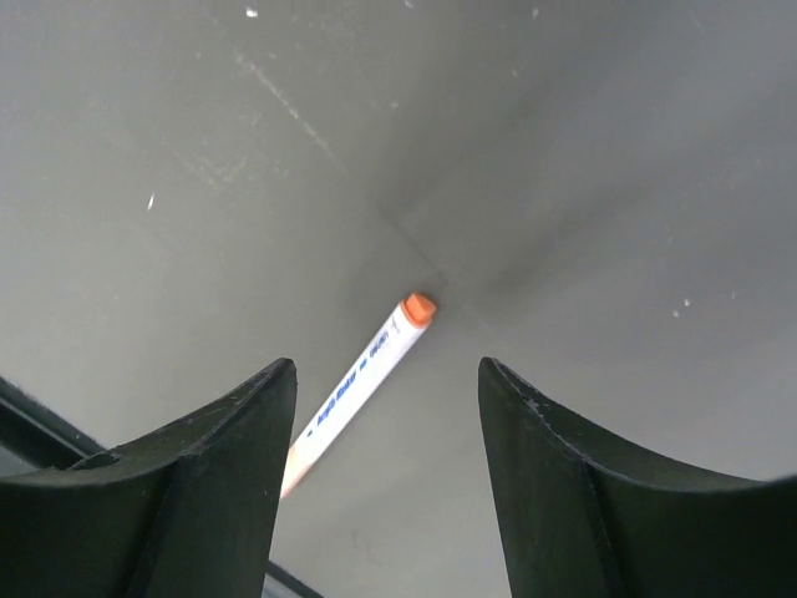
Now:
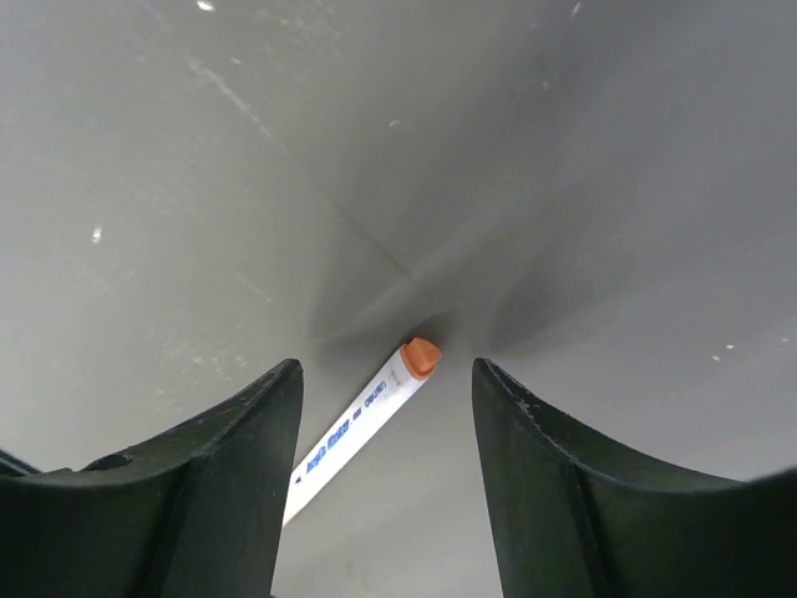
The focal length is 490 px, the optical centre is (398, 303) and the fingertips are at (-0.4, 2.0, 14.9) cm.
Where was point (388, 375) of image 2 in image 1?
[390, 326]
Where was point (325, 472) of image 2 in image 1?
[333, 427]
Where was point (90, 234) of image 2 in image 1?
[146, 202]
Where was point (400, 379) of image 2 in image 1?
[400, 328]
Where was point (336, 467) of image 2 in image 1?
[343, 422]
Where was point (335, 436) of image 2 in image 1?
[343, 388]
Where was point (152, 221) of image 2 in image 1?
[198, 189]
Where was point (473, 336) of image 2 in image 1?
[464, 292]
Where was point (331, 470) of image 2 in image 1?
[339, 424]
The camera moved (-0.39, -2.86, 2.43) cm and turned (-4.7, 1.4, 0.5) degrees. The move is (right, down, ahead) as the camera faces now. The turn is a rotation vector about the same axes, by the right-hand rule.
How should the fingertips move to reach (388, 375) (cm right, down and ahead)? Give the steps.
Match in image 1: (390, 326)
Lens distortion: small
Corrected for the turn = (390, 326) rotated by (4.7, -1.4, -0.5) degrees = (378, 286)
Parallax in y = 286 - 375 = -89 px
Pixels from centre = 286 - 303 = -17 px
Depth = (focal length * move down - pixels from centre * move ahead) / parallax = (490 * (-2.86) - (-17) * 2.43) / (-89) = (-1401.4 - (-41.31)) / (-89) = -1360.09 / (-89) = 15.3 cm
Right of the camera = (x - centre x) * depth / focal length = (388 - 398) * 15.3 / 490 = -0.3 cm
Down from the camera = (y - centre y) * depth / focal length = (375 - 303) * 15.3 / 490 = 2.2 cm
From the fingertips = (right, down, depth) - fingertips = (-0.3, 2.2, 15.3) - (-0.4, 2.0, 14.9) = (0.1, 0.2, 0.4) cm
Between the fingers? yes
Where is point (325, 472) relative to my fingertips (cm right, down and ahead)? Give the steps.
Match in image 1: (333, 427)
Lens distortion: small
Corrected for the turn = (333, 427) rotated by (4.7, -1.4, -0.5) degrees = (323, 386)
Parallax in y = 386 - 472 = -86 px
Pixels from centre = 386 - 303 = 83 px
Depth = (focal length * move down - pixels from centre * move ahead) / parallax = (490 * (-2.86) - 83 * 2.43) / (-86) = (-1401.4 - 201.69) / (-86) = -1603.09 / (-86) = 18.6 cm
Right of the camera = (x - centre x) * depth / focal length = (325 - 398) * 18.6 / 490 = -2.8 cm
Down from the camera = (y - centre y) * depth / focal length = (472 - 303) * 18.6 / 490 = 6.4 cm
From the fingertips = (right, down, depth) - fingertips = (-2.8, 6.4, 18.6) - (-0.4, 2.0, 14.9) = (-2.4, 4.4, 3.7) cm
Between the fingers? no
